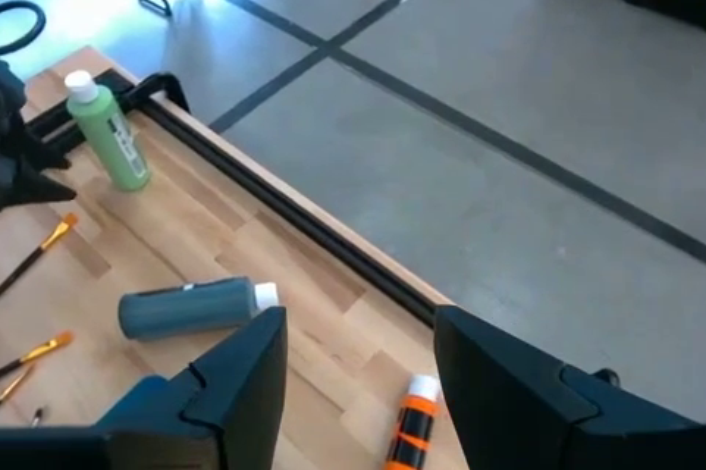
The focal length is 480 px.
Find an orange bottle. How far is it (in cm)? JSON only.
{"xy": [408, 450], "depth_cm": 42.6}
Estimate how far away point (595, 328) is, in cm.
141.0
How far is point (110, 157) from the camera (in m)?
0.58
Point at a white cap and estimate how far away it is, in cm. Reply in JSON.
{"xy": [79, 81], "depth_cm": 50.7}
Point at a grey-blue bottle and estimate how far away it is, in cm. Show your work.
Location: (216, 304)
Edges: (119, 319), (277, 295)
Span in the image = sqrt((277 - 119)^2 + (319 - 295)^2) = 160 px
Actual span ≈ 16.2 cm
Distance from the camera = focal length * actual span / span in the image = 480 * 16.2 / 160 = 48.6 cm
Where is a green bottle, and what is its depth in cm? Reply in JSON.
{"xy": [96, 112], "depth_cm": 52.3}
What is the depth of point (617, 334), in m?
1.40
